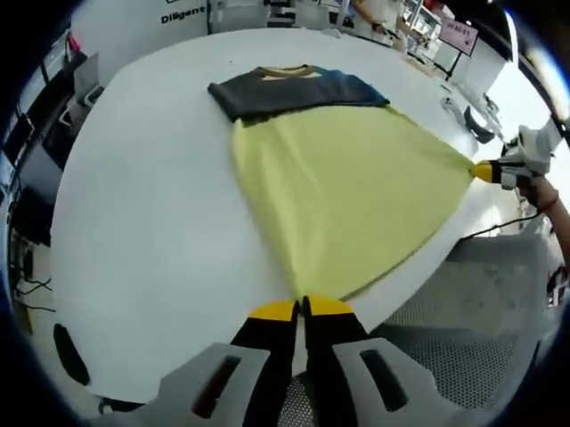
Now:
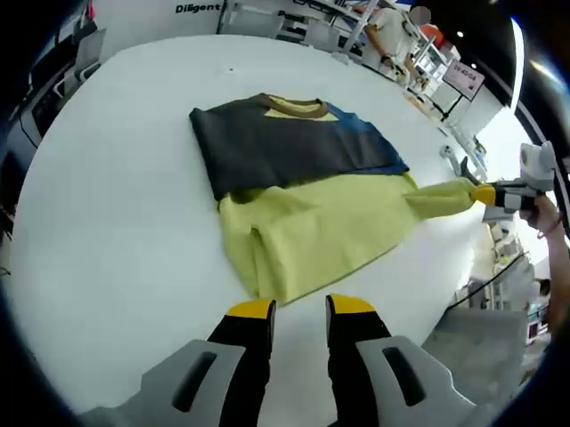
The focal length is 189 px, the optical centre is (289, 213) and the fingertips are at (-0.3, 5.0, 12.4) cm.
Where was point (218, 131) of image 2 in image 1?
[231, 95]
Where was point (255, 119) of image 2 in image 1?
[255, 83]
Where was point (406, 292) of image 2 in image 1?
[408, 208]
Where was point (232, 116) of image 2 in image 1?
[238, 83]
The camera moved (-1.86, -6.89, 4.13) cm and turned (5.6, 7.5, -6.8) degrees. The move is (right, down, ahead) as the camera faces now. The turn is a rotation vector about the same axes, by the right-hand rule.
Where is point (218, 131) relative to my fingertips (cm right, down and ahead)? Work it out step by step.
Match in image 1: (231, 95)
Lens distortion: too large to triangulate
Estimated depth ≈ 19.7 cm
Right of the camera ≈ -8.4 cm
Down from the camera ≈ -9.7 cm
From the fingertips = (right, down, depth) - fingertips = (-8.4, -9.7, 19.7) - (-0.3, 5.0, 12.4) = (-8.1, -14.7, 7.3) cm
Would closing now pinch that exact spot? no
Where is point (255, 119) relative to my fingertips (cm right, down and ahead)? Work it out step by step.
Match in image 1: (255, 83)
Lens distortion: too large to triangulate
Estimated depth ≈ 23.1 cm
Right of the camera ≈ -4.7 cm
Down from the camera ≈ -12.7 cm
From the fingertips = (right, down, depth) - fingertips = (-4.7, -12.7, 23.1) - (-0.3, 5.0, 12.4) = (-4.4, -17.7, 10.7) cm
Would closing now pinch that exact spot? no
